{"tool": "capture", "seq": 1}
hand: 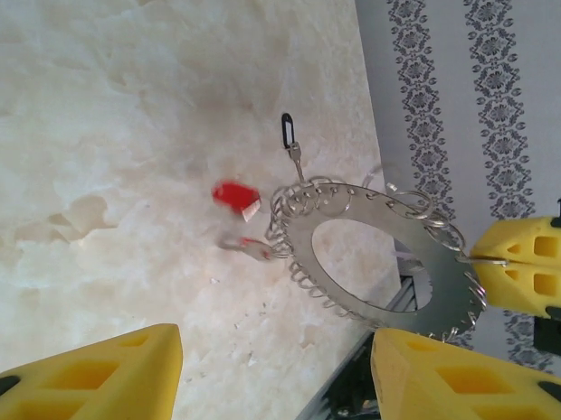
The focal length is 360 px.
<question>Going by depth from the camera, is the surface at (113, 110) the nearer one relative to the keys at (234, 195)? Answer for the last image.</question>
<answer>yes</answer>
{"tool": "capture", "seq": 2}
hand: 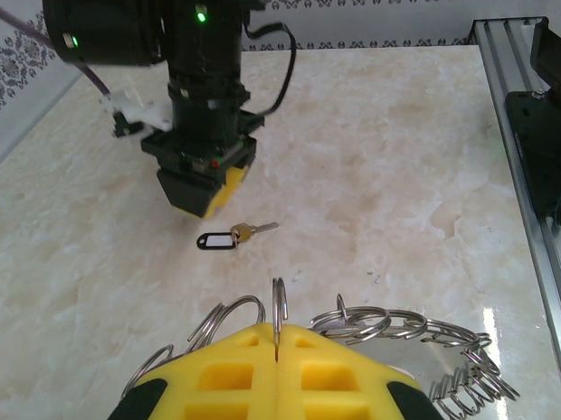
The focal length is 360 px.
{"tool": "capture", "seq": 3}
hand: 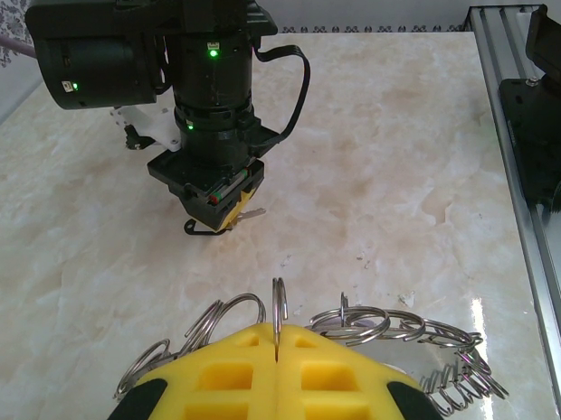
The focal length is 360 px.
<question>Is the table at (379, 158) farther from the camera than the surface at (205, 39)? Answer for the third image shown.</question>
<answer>yes</answer>
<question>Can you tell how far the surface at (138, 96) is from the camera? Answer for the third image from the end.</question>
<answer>roughly 282mm</answer>
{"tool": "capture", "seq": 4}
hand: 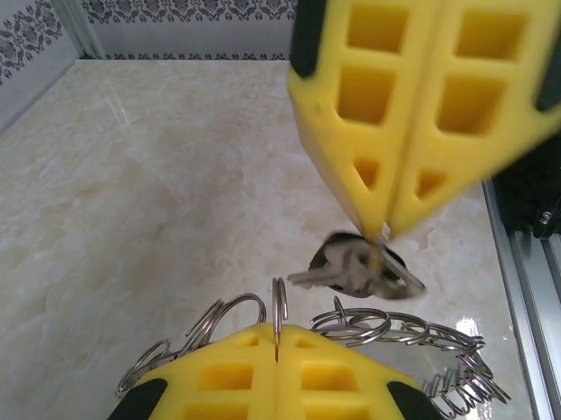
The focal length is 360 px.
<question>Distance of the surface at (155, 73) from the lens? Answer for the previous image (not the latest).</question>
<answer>roughly 217mm</answer>
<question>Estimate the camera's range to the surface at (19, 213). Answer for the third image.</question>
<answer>roughly 424mm</answer>
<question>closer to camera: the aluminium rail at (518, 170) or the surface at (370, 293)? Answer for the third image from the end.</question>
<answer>the surface at (370, 293)</answer>
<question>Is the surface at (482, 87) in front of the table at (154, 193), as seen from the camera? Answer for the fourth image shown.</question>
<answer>yes</answer>
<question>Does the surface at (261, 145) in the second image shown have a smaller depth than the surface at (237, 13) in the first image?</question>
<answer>no</answer>
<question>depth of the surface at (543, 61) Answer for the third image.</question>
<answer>roughly 335mm</answer>
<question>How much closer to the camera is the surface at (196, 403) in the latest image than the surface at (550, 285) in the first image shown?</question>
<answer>116mm</answer>
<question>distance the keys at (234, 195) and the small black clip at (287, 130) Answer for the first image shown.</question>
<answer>roughly 135mm</answer>
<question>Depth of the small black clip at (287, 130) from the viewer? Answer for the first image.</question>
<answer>roughly 446mm</answer>
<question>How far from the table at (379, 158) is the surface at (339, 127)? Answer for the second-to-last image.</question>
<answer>roughly 74mm</answer>
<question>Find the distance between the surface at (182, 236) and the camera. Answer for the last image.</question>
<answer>roughly 399mm</answer>
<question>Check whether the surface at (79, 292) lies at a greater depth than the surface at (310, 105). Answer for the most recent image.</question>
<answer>yes</answer>
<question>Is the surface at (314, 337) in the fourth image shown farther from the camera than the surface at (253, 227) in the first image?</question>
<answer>no</answer>
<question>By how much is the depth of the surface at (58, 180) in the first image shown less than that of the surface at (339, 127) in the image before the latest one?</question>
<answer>228mm</answer>
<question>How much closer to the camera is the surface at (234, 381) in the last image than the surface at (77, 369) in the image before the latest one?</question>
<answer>231mm</answer>
